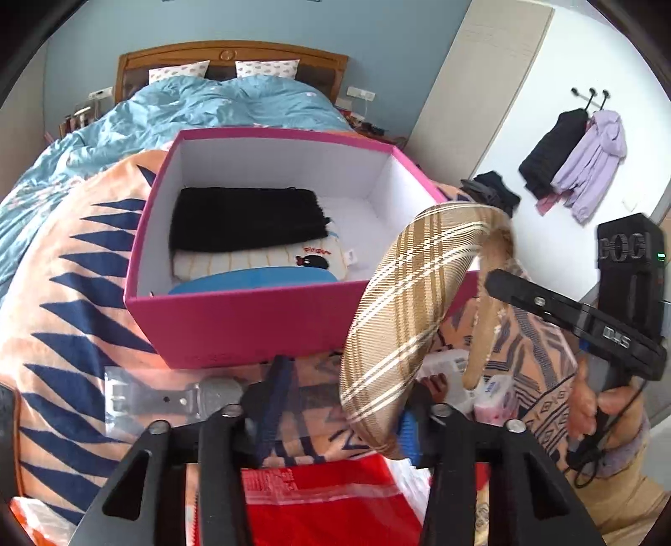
Operator: Pixel column 459, row 428 — depth? Round it.
Robot: Its depth is about 6 centimeters.
Operator: By what amount is pixel column 539, row 259 deeper than pixel column 363, row 367? Round it.
Robot: About 112 centimeters further away.
Operator: hey which is further back, pixel column 217, row 347 or pixel column 404, row 96
Robot: Pixel column 404, row 96 is the more distant one.
Operator: What's the depth of pixel column 406, row 504 in this frame? Round it.
Robot: About 14 centimeters from the camera.
Operator: At what distance from the camera does pixel column 185, row 262 appear? Round it.
Robot: It's 22 centimeters away.
